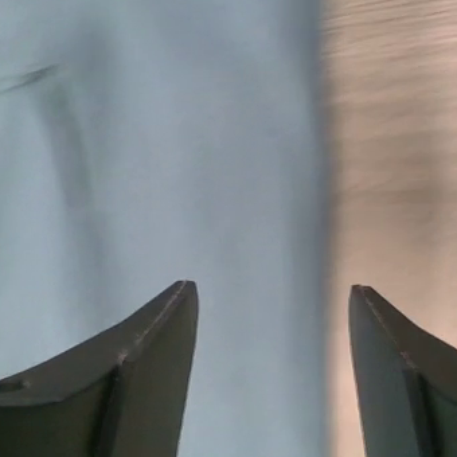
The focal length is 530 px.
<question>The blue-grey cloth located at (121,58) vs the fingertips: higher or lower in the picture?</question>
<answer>Higher</answer>
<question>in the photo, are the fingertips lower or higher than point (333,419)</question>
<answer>Higher</answer>
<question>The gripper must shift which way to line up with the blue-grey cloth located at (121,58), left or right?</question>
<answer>Left</answer>
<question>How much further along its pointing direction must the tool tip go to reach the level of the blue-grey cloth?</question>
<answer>14.4 centimeters</answer>
